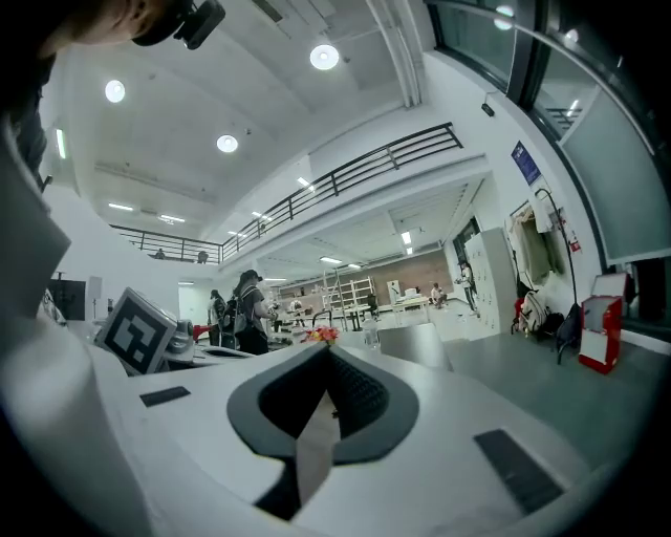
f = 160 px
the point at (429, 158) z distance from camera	1.93 m
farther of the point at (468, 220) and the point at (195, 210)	The point at (195, 210)
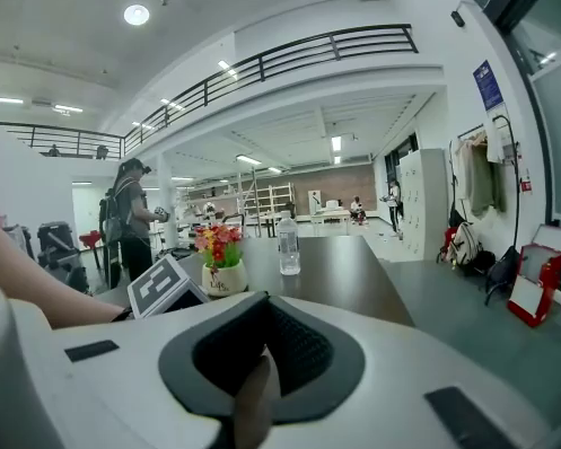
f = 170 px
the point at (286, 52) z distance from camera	1.97 m
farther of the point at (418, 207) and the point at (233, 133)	The point at (233, 133)
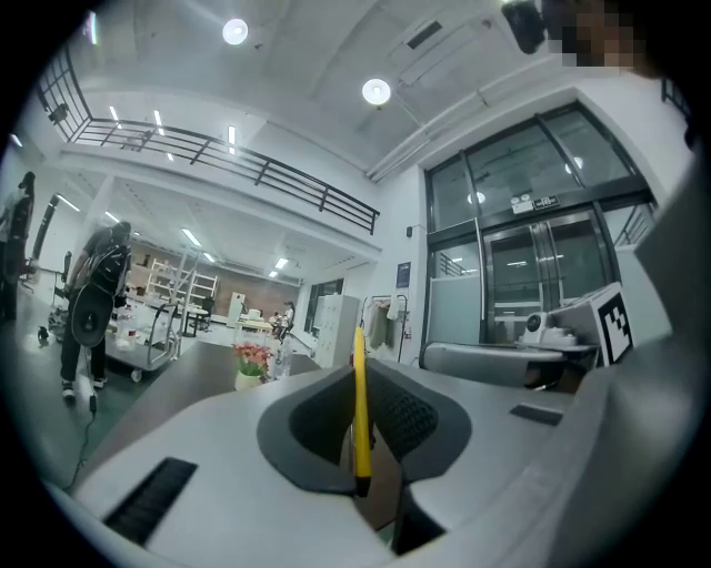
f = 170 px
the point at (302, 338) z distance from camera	5.66 m
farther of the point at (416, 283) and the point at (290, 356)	The point at (416, 283)
